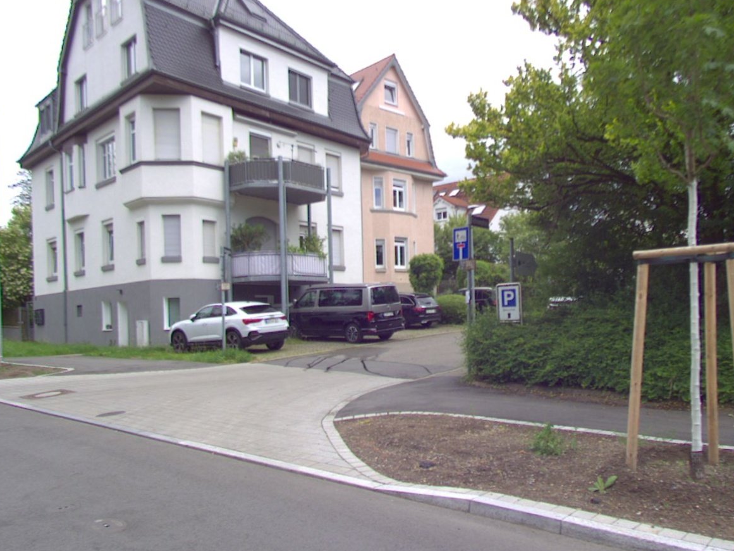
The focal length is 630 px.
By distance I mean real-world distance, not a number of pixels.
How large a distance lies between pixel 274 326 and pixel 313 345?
2.62 meters

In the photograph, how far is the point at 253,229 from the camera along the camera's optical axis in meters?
23.4

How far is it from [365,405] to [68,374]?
31.1 ft

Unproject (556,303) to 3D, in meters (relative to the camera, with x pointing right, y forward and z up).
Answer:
(3.64, 11.94, -0.52)

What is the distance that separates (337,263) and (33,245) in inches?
732

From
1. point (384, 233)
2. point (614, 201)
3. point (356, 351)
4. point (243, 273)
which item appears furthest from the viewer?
point (384, 233)

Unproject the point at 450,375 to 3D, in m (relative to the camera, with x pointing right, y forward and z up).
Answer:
(1.73, 12.87, -2.00)

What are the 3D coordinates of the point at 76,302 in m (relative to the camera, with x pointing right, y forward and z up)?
(-12.66, 28.19, -1.14)

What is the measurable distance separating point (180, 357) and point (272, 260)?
5.81m

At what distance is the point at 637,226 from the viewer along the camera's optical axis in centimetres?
1181

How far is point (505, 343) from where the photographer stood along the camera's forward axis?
10.7 meters

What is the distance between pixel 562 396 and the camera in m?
9.35

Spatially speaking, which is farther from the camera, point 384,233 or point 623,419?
point 384,233

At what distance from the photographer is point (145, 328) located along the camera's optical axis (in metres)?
22.7

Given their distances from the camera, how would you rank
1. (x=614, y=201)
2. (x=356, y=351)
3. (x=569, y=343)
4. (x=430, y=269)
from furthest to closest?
(x=430, y=269) → (x=356, y=351) → (x=614, y=201) → (x=569, y=343)

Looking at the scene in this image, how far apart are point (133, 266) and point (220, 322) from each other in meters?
6.42

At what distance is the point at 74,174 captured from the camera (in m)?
27.6

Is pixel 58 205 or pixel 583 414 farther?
pixel 58 205

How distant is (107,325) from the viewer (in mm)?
26192

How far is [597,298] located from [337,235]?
19.0 metres

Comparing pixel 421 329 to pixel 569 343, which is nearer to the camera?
pixel 569 343

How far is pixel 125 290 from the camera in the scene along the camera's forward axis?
24264 mm

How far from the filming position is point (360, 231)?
30273 mm
